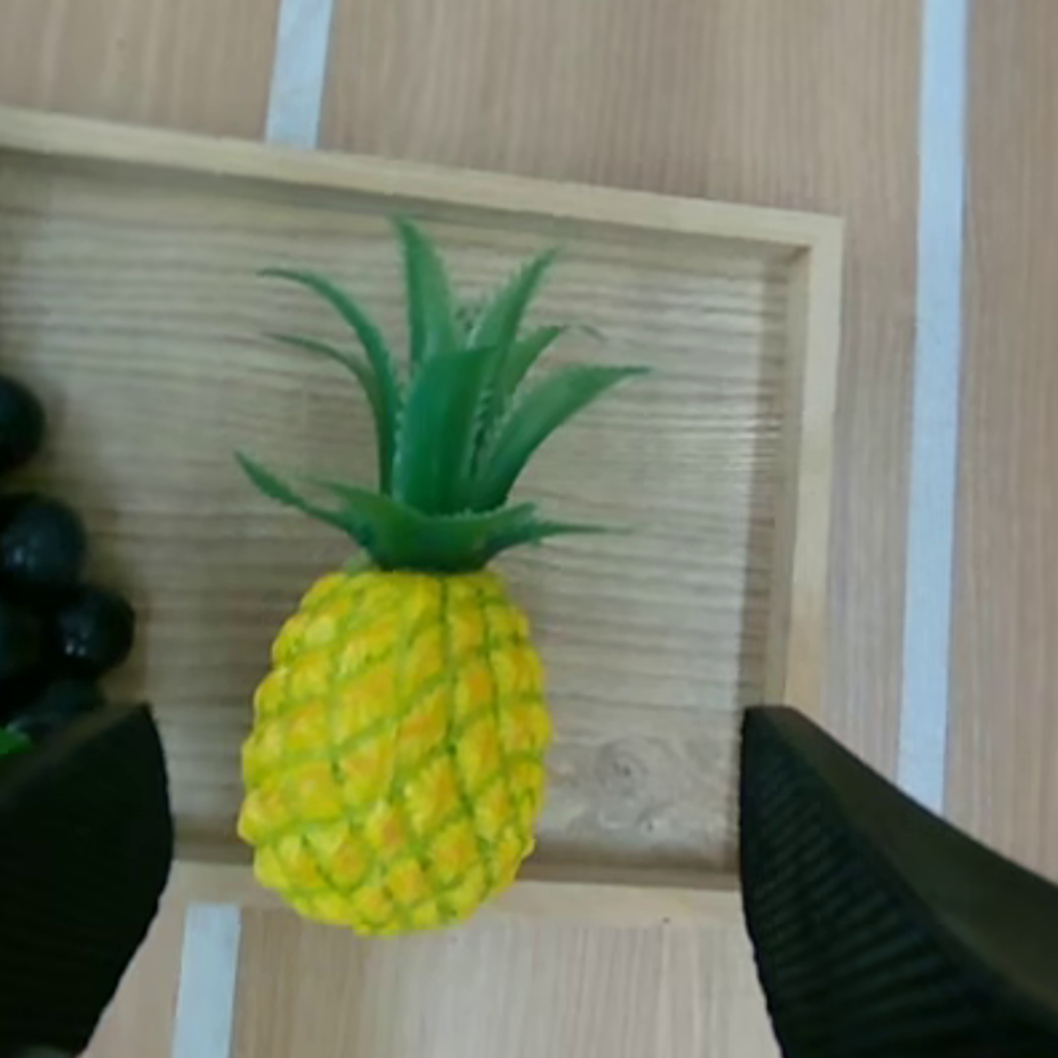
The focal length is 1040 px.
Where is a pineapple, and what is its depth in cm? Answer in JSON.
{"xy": [394, 754], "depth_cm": 17.4}
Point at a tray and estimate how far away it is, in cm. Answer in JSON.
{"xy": [116, 295], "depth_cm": 23.3}
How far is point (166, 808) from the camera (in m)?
0.12
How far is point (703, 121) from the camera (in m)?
0.26
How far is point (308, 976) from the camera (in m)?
0.23
